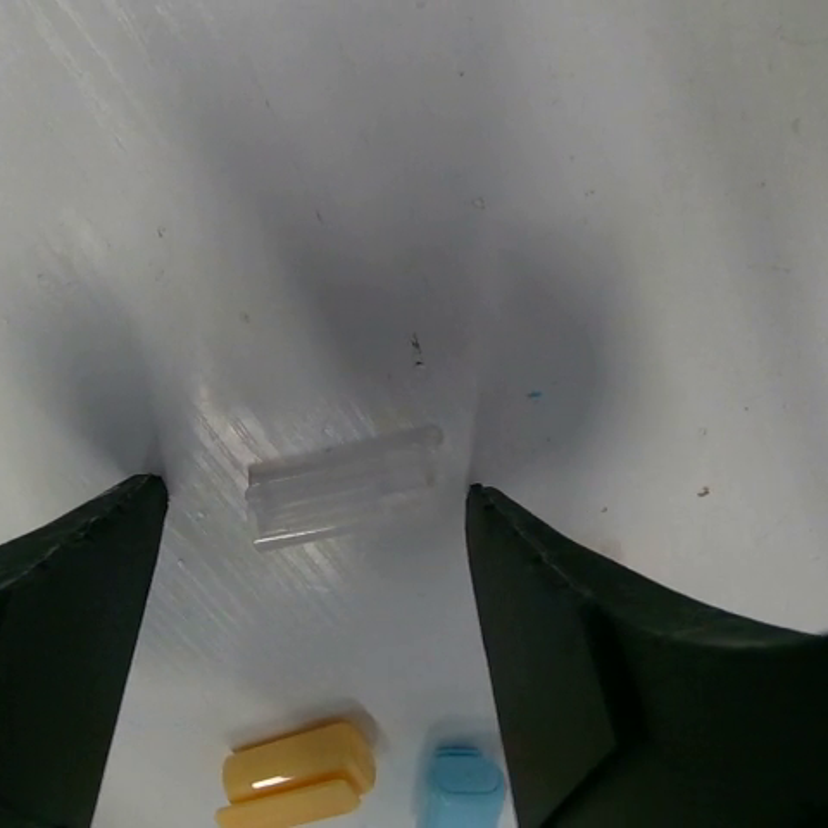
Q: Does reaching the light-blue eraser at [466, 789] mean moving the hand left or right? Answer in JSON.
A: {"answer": "right"}
